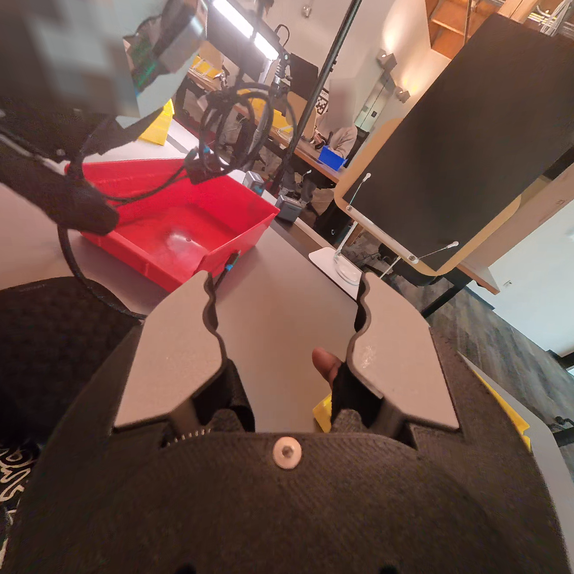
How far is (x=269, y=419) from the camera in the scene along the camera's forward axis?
0.304 m

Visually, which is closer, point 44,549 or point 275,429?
point 44,549

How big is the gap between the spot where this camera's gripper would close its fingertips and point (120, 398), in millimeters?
100

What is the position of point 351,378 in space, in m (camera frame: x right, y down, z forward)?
(0.019, 0.027, 0.071)

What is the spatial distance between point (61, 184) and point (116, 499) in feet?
0.593

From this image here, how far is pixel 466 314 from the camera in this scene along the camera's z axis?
3.310m

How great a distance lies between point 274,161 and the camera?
3.099 metres

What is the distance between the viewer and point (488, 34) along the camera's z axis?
482 millimetres

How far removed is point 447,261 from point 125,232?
2.103 feet

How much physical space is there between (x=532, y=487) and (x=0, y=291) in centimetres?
39.9

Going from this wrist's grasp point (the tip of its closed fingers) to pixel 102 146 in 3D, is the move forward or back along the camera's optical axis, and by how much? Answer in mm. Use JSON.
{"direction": "forward", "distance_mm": 64}

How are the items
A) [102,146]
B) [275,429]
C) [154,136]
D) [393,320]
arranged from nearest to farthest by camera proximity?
[393,320] < [102,146] < [275,429] < [154,136]

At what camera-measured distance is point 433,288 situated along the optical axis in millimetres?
3438

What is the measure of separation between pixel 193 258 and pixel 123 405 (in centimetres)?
40.9

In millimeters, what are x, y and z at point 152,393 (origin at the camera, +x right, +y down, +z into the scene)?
(-36, 29, 65)

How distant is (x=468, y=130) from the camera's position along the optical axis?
50.1cm

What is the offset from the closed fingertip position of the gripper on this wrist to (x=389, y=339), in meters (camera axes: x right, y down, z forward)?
(0.036, 0.026, -0.062)

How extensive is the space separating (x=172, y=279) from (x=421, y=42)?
7.232 metres

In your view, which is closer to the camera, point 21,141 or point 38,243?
point 21,141

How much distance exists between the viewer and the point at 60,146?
0.188m

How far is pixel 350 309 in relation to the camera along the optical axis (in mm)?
578

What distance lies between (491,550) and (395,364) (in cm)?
4.0

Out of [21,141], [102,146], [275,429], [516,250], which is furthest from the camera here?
[516,250]

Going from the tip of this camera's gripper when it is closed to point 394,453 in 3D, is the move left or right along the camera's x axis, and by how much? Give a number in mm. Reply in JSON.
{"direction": "right", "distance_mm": 22}

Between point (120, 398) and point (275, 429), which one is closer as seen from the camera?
point (120, 398)

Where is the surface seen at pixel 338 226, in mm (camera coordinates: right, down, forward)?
(516, -606, 2398)

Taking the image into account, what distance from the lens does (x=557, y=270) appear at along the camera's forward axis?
3455 mm
